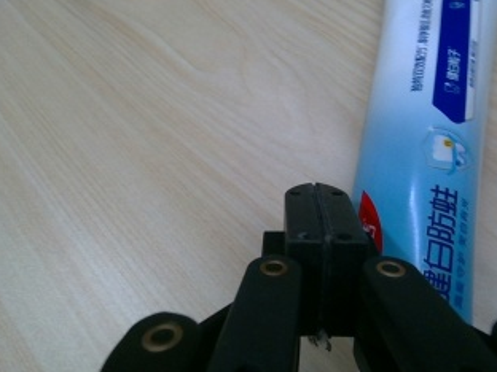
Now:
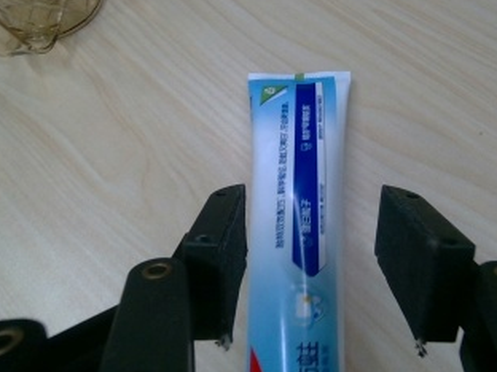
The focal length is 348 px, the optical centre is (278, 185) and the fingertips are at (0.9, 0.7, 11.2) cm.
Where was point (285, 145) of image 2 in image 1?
[429, 4]
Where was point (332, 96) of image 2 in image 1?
out of view
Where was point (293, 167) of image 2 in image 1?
[440, 21]
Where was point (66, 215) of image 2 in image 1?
[156, 104]
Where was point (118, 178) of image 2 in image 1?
[213, 67]
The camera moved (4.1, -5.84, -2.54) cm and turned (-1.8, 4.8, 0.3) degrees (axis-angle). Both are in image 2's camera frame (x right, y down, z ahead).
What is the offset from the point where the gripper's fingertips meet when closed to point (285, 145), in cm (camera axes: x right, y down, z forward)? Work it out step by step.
In image 1: (429, 4)
Lens distortion: small
With the camera's turn undone = (429, 4) rotated by (1.8, -4.8, -0.3) degrees = (397, -5)
Parallax in y = -5 - 145 = -150 px
Pixels from centre = -5 - 185 = -190 px
Depth = (focal length * move down - pixels from centre * move ahead) / parallax = (348 * (-5.84) - (-190) * (-2.54)) / (-150) = (-2032.32 - 482.6) / (-150) = -2514.92 / (-150) = 16.8 cm
Right of the camera = (x - centre x) * depth / focal length = (285 - 278) * 16.8 / 348 = 0.3 cm
Down from the camera = (y - centre y) * depth / focal length = (145 - 185) * 16.8 / 348 = -1.9 cm
Offset = (right, down, depth) - fingertips = (0.3, -1.9, 16.8) - (0.9, 0.7, 11.2) = (-0.6, -2.6, 5.6) cm
If I closed now, would that point be between the fingertips? no
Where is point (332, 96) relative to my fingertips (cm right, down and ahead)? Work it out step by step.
In image 1: out of view, so can't triangulate
Depth ~ 17.9 cm
Right of the camera = (x - centre x) * depth / focal length = (332 - 278) * 17.9 / 348 = 2.8 cm
Down from the camera = (y - centre y) * depth / focal length = (96 - 185) * 17.9 / 348 = -4.6 cm
Offset = (right, down, depth) - fingertips = (2.8, -4.6, 17.9) - (0.9, 0.7, 11.2) = (1.9, -5.3, 6.7) cm
If I closed now, would that point be between the fingertips? no
